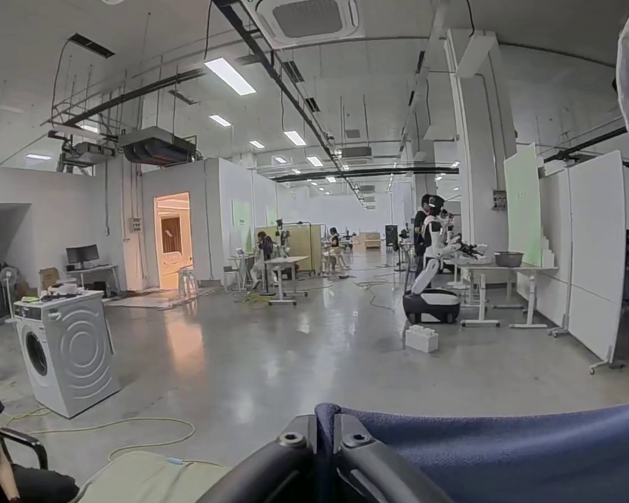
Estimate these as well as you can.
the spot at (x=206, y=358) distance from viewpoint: 3.01 m
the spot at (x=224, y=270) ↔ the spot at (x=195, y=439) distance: 5.15 m
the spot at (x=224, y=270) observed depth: 6.59 m
